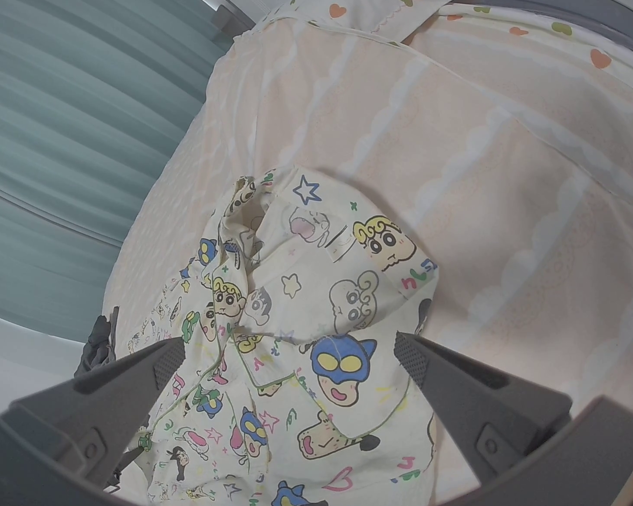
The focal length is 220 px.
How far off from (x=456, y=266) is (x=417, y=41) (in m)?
0.298

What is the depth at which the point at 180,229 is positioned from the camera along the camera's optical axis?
1.525 ft

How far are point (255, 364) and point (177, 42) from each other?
1.617m

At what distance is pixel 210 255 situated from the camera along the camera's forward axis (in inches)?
11.19

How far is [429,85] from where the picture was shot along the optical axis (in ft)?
0.471

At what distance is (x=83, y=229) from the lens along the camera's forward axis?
1.087 metres

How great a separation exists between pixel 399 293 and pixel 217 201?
331 mm

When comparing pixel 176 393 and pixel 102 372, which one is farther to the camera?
pixel 176 393

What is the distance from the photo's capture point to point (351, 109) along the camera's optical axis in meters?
0.187

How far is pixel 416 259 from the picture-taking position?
14.4 cm

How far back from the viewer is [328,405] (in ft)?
0.459

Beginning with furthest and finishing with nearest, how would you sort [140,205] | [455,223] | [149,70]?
[140,205], [149,70], [455,223]

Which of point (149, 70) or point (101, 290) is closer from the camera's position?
point (149, 70)

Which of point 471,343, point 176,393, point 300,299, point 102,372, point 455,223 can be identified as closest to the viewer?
point 102,372

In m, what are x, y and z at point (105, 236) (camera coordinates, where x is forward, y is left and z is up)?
(1.220, 1.554, 0.085)

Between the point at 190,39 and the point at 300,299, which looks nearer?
the point at 300,299

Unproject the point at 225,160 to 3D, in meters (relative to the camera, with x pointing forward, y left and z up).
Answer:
(0.382, 0.171, 0.175)

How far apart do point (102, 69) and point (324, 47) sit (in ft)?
4.866

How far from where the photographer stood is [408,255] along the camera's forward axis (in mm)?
147

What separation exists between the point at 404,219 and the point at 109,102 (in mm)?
1610

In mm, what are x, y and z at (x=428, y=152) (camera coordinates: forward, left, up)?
(153, -87, 73)

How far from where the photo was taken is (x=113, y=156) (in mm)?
970

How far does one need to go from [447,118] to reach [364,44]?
0.110 metres
